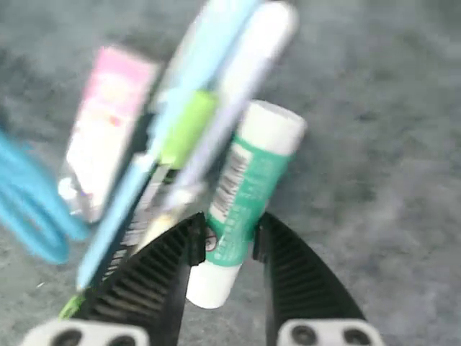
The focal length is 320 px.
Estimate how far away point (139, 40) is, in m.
0.107
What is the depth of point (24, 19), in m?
0.104
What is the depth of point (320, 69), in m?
0.110
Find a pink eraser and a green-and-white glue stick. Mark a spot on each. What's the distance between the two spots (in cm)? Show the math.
Pink eraser: at (101, 122), depth ≈ 10.1 cm
Green-and-white glue stick: at (252, 166), depth ≈ 10.7 cm
Difference across the image ≈ 4.9 cm
Depth difference = 10.7 - 10.1 = 0.6 cm
Straight-line distance = sqrt(difference across the image^2 + depth difference^2) = sqrt(4.9^2 + 0.6^2) = 4.9 cm
